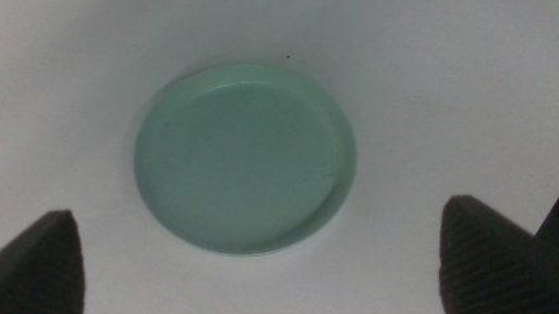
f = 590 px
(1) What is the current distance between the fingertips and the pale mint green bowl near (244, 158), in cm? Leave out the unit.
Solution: 40
